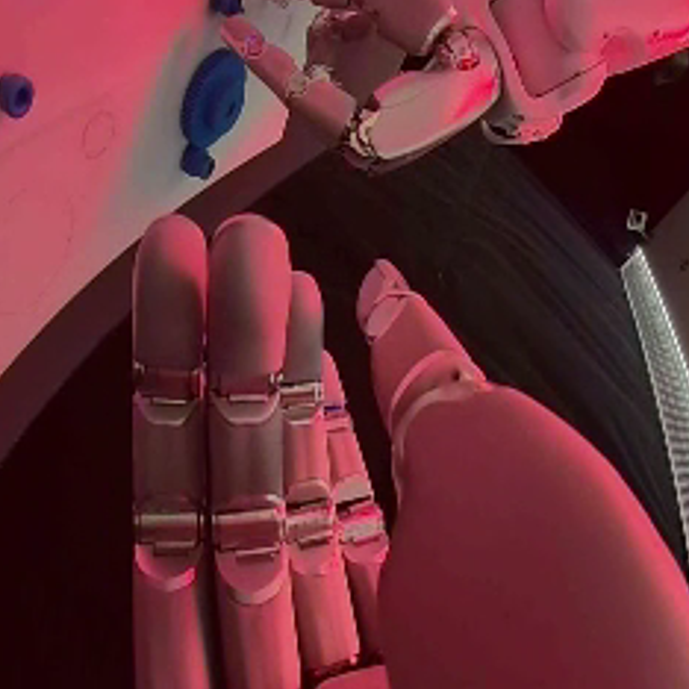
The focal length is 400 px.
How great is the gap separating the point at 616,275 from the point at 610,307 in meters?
0.56

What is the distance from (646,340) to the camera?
79.10 inches

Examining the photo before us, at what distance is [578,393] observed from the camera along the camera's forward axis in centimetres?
138.5

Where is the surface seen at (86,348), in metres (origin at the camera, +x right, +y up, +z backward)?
(-0.217, 0.005, -0.304)

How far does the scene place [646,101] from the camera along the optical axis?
7.033ft

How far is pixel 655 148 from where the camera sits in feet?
7.27

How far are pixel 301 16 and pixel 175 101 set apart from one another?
0.15 metres

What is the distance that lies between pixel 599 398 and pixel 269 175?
61.13 inches

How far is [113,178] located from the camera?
234 millimetres

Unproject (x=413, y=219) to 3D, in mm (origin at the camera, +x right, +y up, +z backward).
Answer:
(236, 361, -1383)

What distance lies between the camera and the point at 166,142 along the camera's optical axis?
10.57 inches

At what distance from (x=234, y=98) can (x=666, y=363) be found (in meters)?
2.43

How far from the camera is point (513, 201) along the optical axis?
1951 millimetres

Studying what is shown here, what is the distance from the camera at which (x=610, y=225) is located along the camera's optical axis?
2.46 m

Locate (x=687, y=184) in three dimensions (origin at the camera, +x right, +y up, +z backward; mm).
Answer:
(2523, 1132, -2216)

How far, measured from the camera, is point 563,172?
242.6cm
